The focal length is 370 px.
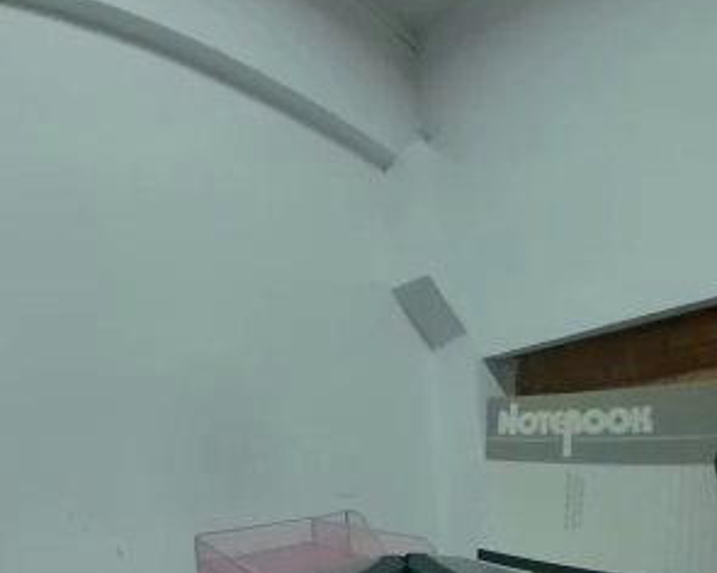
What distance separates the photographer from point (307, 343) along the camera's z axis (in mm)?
805

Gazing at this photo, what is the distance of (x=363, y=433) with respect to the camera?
803mm

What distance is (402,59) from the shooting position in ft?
5.030

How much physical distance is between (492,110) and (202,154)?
0.908 m

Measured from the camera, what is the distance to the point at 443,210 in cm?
111.8

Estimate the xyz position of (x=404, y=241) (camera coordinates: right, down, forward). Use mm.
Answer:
(130, -132, 1074)

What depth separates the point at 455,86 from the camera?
53.33 inches

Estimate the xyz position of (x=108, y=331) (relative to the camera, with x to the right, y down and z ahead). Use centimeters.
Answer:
(-41.5, 5.4, 55.9)

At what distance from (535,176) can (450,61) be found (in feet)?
2.413

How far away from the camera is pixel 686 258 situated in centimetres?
64.6

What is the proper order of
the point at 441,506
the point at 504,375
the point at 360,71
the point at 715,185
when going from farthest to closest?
the point at 360,71, the point at 504,375, the point at 441,506, the point at 715,185

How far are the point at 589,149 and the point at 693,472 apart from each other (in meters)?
0.982

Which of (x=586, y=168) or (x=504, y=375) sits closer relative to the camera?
(x=586, y=168)

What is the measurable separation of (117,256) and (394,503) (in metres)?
0.793

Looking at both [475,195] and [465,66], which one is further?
[465,66]

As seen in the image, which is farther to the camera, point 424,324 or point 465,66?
point 465,66

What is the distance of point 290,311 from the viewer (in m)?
0.810

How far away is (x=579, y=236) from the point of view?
0.852 metres

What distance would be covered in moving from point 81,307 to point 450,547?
0.997 metres

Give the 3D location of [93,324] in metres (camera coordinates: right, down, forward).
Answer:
(-0.436, 0.040, 0.549)

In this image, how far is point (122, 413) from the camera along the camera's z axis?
0.521 m

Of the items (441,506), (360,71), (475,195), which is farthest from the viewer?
(360,71)

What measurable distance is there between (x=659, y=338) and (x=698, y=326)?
10.2cm
